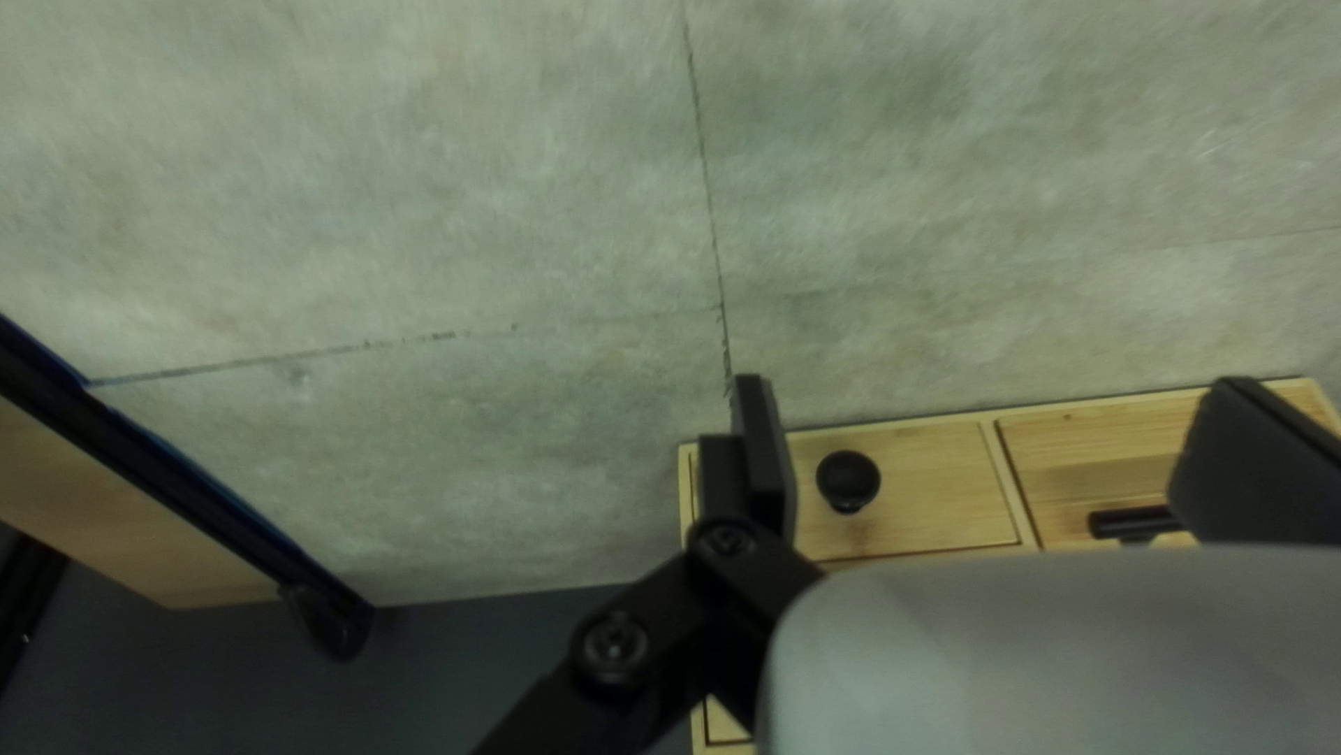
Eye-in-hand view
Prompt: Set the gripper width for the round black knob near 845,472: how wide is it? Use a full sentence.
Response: The round black knob near 845,472 has a width of 1.1 in.

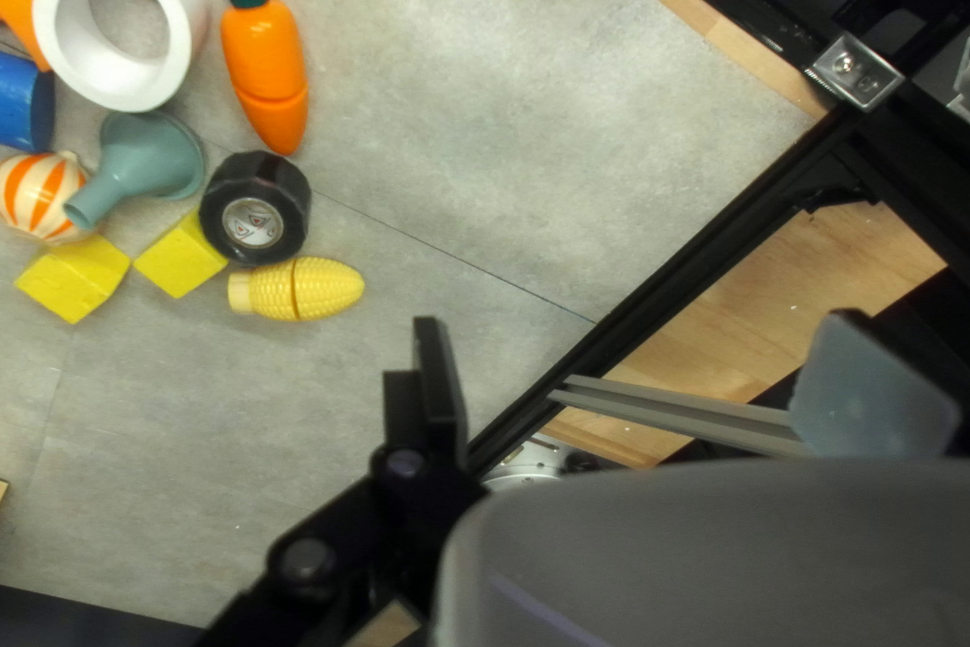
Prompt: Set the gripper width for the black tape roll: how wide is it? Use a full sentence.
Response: The black tape roll has a width of 2.1 in.

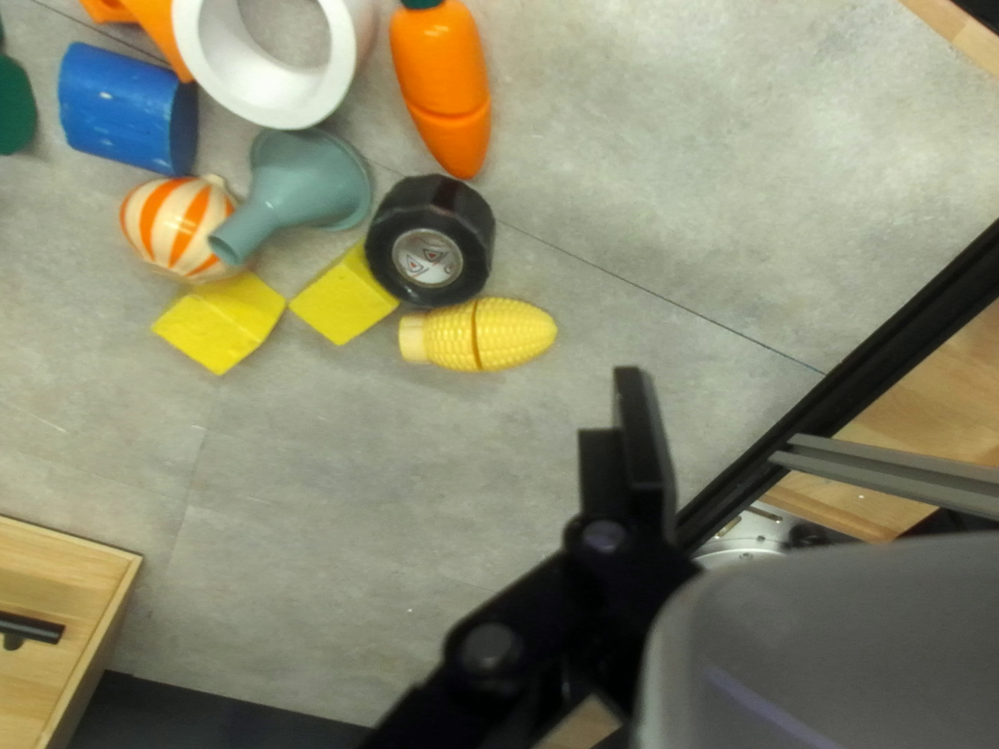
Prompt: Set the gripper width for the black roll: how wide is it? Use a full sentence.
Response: The black roll has a width of 2.1 in.

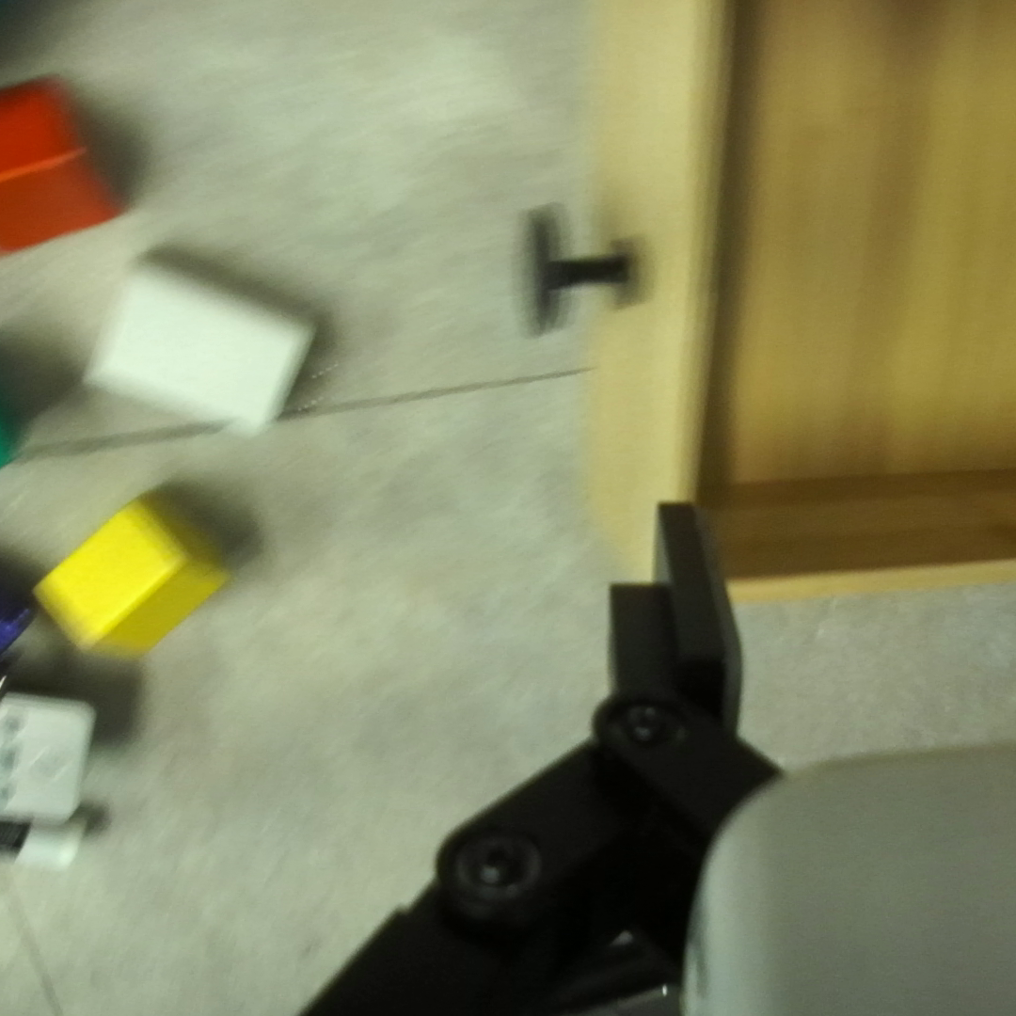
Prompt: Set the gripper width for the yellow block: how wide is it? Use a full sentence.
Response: The yellow block has a width of 1.9 in.

